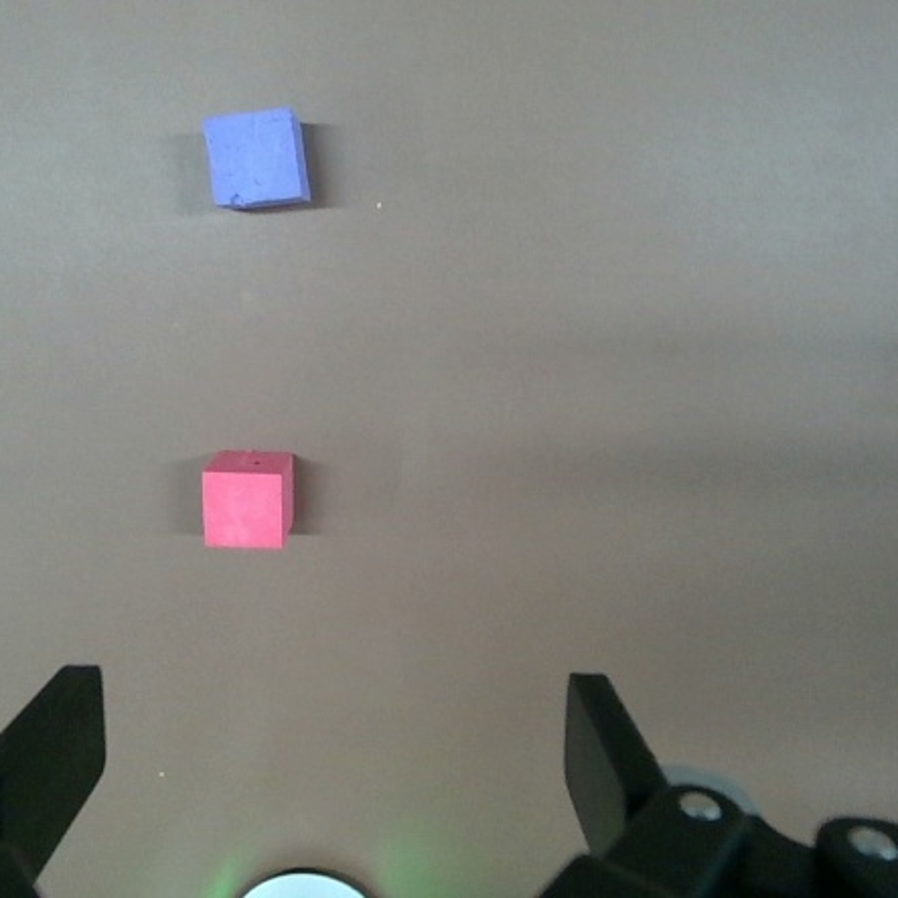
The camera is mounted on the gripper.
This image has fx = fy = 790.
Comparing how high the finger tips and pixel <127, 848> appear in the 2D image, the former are higher.
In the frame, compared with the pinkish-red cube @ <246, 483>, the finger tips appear lower.
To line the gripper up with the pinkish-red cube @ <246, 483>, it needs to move 9.3 centimetres to the left.
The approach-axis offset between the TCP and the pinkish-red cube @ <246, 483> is 41.6 centimetres.
